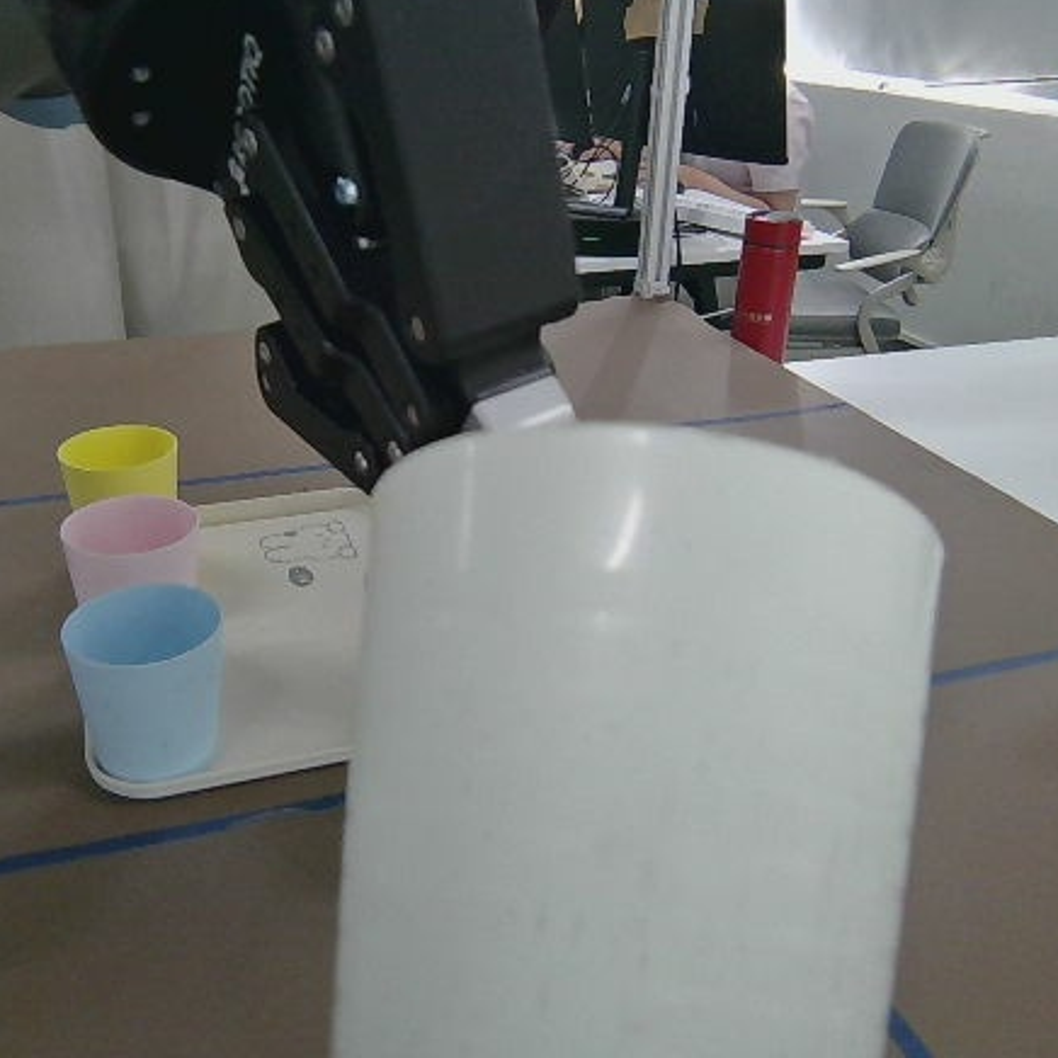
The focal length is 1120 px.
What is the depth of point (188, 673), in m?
0.53
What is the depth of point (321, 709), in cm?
62.2
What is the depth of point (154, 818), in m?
0.54
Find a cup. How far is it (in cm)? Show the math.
Pixel: (144, 644)
Edge pixels: (141, 586), (141, 780)
Size in the image = 780 - 586 = 194 px
True size ~ 9.6 cm
Distance = focal length * true size / size in the image = 1120 * 9.6 / 194 = 55.4 cm
